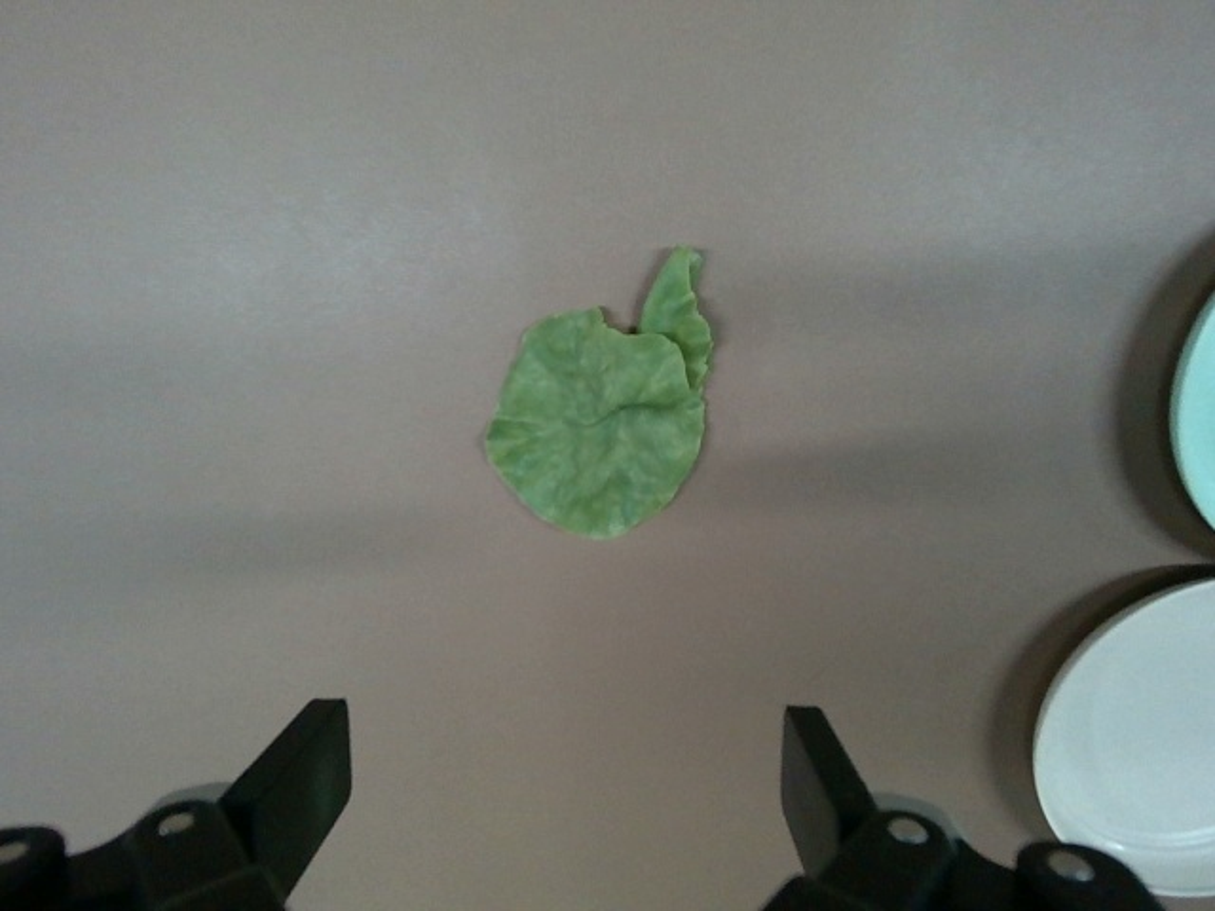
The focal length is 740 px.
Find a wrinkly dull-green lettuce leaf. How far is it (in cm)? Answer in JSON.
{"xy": [597, 427], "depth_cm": 37.0}
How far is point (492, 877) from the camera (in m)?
0.447
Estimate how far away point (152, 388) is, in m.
0.371
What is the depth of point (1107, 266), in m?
0.355
